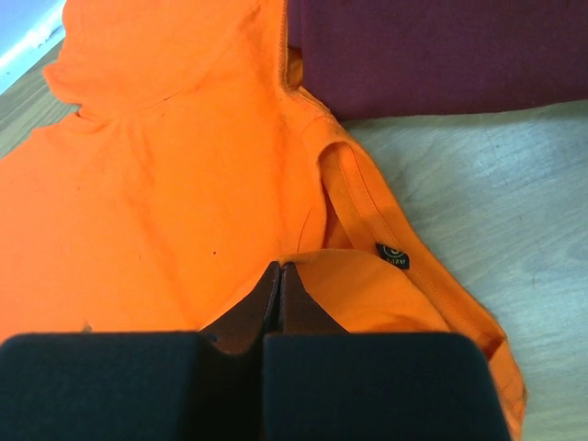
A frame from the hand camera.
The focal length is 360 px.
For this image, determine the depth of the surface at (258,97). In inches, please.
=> 9.5
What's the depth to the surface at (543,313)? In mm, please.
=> 199
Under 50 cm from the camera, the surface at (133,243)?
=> yes
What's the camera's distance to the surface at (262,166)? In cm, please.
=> 25.0
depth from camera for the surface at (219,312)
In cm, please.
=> 27.0
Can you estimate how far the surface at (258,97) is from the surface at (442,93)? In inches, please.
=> 4.8
